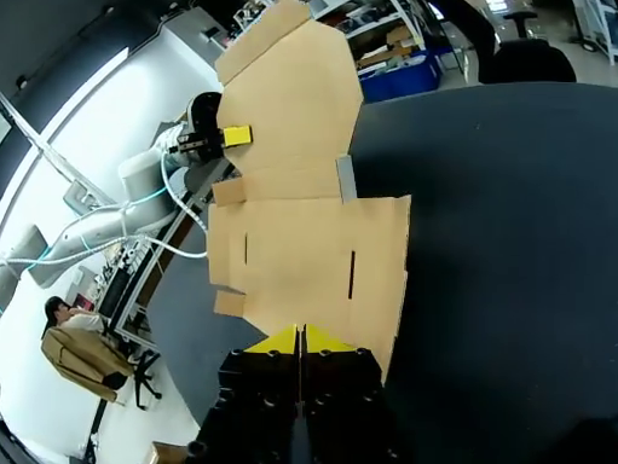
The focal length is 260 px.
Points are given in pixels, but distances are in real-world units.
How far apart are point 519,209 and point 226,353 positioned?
16.53 inches

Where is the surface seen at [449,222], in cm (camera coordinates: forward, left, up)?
(24.7, -15.2, 1.0)

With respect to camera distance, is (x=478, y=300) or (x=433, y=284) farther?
(x=433, y=284)

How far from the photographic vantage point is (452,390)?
15.0cm

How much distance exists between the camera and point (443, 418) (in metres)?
0.139

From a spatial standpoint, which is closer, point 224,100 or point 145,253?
point 224,100

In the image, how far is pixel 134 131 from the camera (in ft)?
8.403

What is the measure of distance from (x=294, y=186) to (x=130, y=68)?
392.2 centimetres

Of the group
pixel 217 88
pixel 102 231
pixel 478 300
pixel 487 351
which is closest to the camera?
pixel 487 351

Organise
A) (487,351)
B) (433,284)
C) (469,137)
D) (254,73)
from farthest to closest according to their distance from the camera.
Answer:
(469,137), (254,73), (433,284), (487,351)

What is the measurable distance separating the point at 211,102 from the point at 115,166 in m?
3.155

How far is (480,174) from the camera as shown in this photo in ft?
0.818

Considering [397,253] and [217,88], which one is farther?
[217,88]

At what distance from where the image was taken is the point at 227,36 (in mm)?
2654

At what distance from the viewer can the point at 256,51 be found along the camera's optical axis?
24.6cm

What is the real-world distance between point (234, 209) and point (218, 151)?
0.314 ft

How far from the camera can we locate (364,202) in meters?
0.204

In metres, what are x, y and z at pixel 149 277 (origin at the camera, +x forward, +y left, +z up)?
(1.238, 0.912, -0.256)

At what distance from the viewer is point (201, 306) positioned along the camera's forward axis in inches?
18.10

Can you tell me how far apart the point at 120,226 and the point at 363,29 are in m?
2.574

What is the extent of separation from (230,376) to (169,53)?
4213 mm

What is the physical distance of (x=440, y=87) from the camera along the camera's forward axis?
1.702m

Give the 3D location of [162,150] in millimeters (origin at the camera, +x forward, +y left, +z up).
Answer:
(424, 286, 163)
